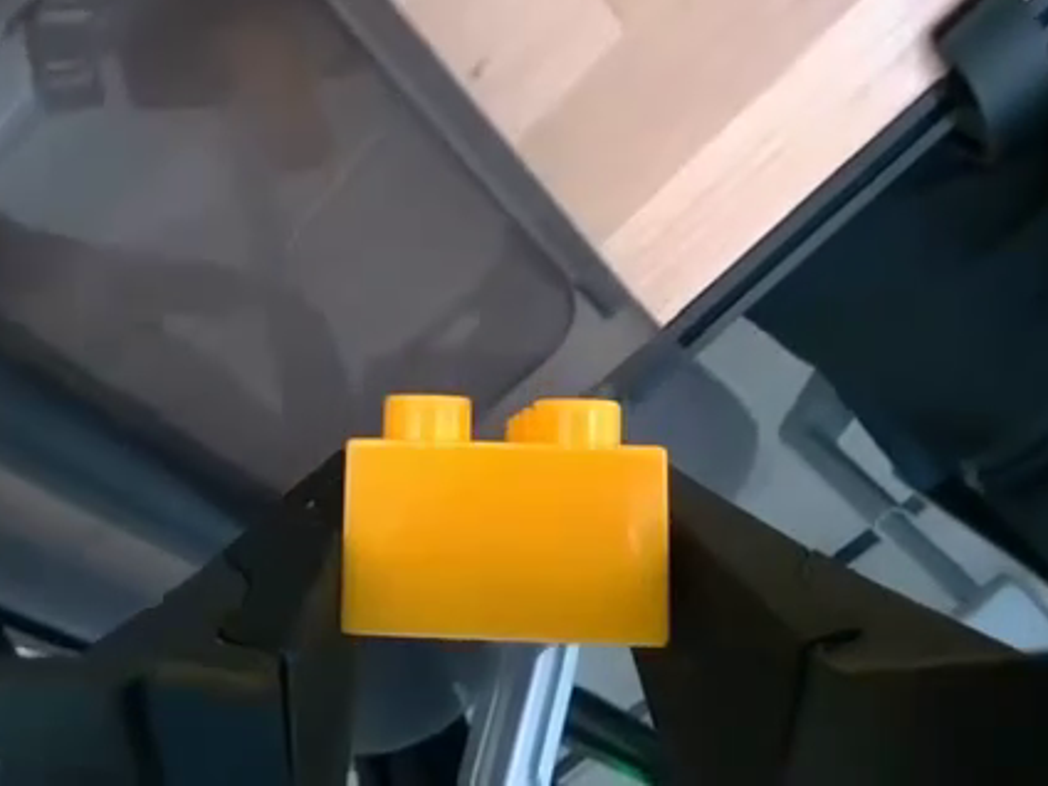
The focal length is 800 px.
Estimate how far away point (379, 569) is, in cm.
8.1
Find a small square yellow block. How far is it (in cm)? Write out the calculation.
Position in the image: (507, 535)
Opposite edges: (344, 513), (665, 525)
Span in the image = sqrt((665 - 344)**2 + (525 - 513)**2) = 321 px
Real span ~ 3.2 cm
Distance from the camera = focal length * real span / span in the image = 800 * 3.2 / 321 = 8.0 cm
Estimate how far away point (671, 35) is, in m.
0.24
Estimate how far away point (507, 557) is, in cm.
8.1
